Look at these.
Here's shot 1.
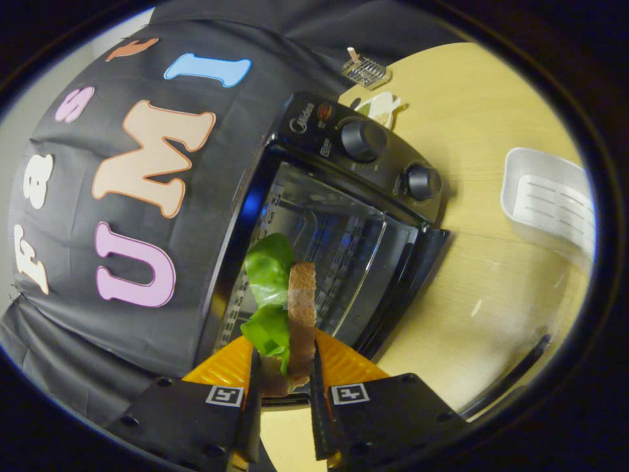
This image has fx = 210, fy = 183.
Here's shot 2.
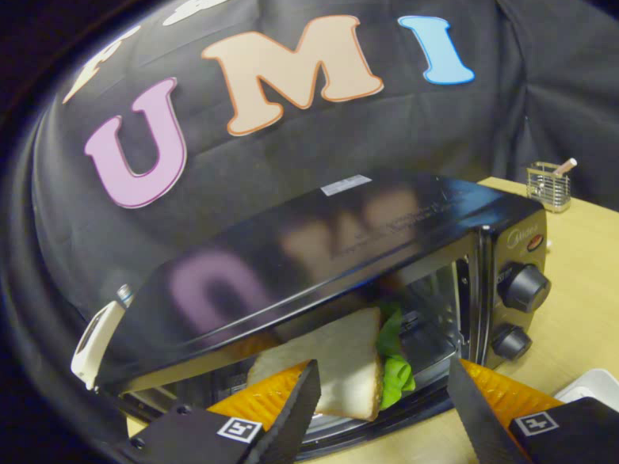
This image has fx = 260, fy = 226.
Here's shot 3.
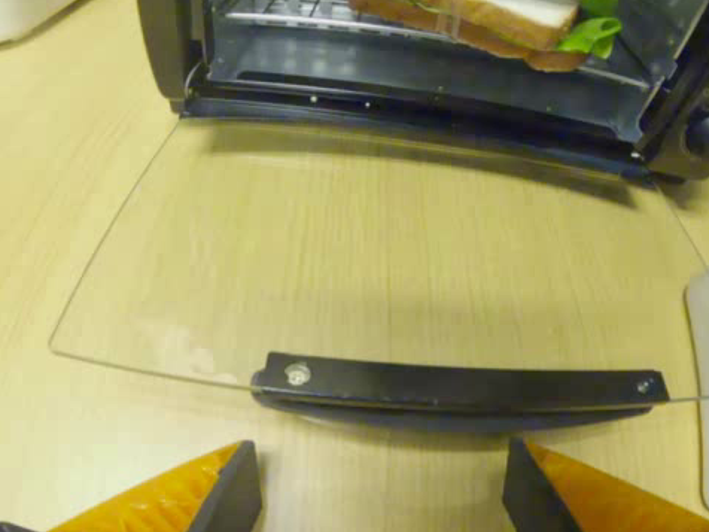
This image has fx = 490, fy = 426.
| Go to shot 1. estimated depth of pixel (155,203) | 46.7cm |
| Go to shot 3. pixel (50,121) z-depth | 27.6cm |
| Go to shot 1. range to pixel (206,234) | 55.0cm |
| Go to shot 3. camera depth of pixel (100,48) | 32.9cm |
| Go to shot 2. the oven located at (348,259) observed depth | 11.9cm |
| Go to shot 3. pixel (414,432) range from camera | 17.1cm |
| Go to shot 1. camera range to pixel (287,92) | 53.9cm |
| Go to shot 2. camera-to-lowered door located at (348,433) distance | 15.3cm |
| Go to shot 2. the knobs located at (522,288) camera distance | 10.7cm |
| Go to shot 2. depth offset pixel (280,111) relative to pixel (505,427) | 45.7cm |
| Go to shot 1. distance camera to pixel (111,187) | 38.8cm |
